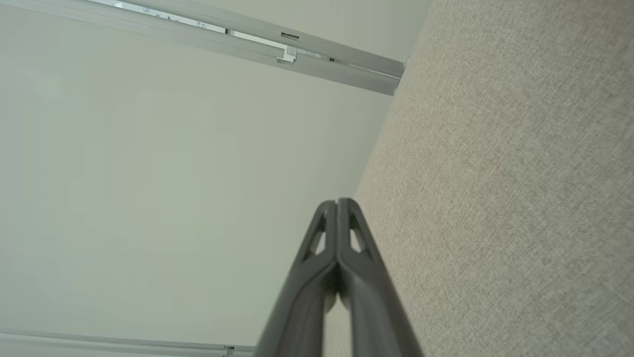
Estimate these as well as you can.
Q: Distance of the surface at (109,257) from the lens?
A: approx. 0.817 m
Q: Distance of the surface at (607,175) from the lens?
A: approx. 0.137 m
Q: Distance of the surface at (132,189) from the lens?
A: approx. 0.738 m
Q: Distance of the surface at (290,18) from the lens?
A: approx. 0.605 m
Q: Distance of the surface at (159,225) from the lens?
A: approx. 0.794 m
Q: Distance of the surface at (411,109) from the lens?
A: approx. 0.338 m
